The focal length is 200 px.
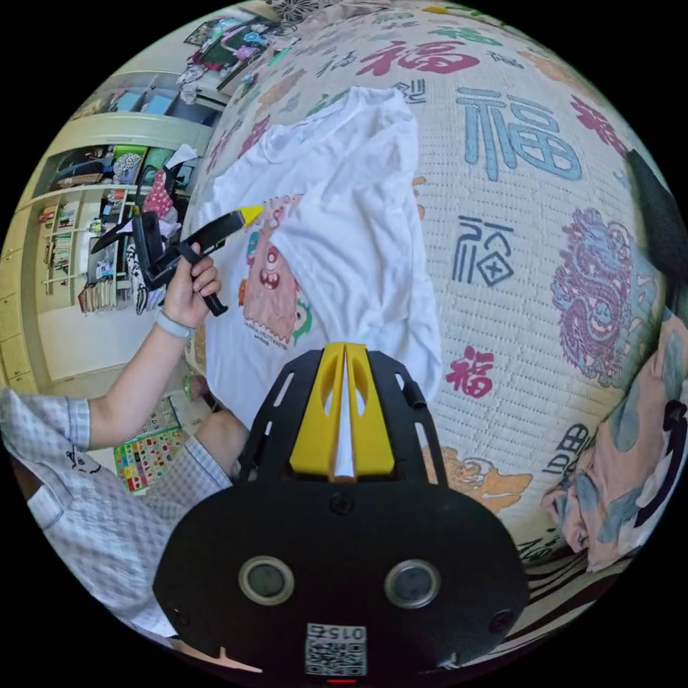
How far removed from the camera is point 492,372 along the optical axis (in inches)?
6.44

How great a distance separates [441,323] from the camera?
0.603 feet

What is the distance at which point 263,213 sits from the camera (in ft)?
0.963

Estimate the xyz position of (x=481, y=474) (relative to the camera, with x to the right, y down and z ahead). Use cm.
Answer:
(16.0, 14.5, 17.9)

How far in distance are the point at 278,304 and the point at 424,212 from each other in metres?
0.240

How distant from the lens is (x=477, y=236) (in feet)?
0.478

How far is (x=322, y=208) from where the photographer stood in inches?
8.95

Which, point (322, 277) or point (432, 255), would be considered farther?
point (322, 277)

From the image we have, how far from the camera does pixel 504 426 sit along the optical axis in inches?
6.36

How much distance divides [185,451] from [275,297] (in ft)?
1.785

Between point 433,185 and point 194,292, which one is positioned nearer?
point 433,185

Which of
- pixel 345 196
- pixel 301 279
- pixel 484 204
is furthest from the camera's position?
pixel 301 279

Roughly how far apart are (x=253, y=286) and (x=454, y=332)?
330 millimetres

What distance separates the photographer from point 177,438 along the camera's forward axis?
4.052ft

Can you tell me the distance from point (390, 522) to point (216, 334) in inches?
21.84

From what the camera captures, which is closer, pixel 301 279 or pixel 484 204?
pixel 484 204

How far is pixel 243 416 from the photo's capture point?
45.6 centimetres

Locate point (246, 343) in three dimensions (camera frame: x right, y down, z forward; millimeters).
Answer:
(-197, -15, 375)

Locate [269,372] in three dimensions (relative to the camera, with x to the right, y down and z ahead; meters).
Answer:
(-0.136, 0.038, 0.345)

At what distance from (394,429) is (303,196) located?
314 millimetres

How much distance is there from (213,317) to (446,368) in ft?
1.754

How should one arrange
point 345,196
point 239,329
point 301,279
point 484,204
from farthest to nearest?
point 239,329 > point 301,279 > point 345,196 > point 484,204

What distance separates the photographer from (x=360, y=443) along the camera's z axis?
0.217ft
